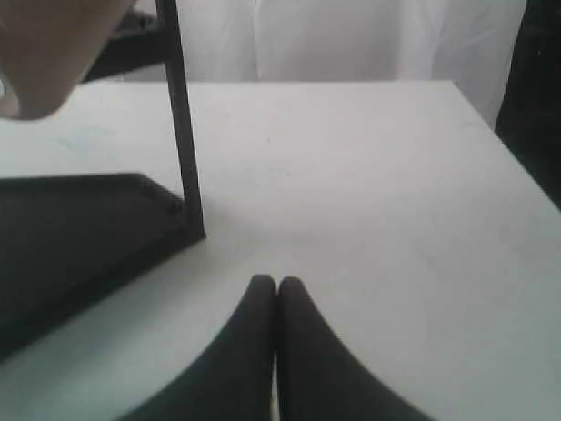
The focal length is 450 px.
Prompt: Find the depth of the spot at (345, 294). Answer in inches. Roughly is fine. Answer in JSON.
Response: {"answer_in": 13}

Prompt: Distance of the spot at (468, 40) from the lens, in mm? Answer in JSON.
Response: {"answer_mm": 709}

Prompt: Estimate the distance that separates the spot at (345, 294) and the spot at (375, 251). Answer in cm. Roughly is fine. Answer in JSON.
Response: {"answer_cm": 6}

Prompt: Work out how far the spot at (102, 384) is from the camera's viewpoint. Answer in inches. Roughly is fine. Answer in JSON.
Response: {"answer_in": 11}

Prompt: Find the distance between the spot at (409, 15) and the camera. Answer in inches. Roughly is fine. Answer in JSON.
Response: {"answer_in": 28}

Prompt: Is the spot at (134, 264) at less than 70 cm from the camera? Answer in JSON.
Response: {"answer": true}

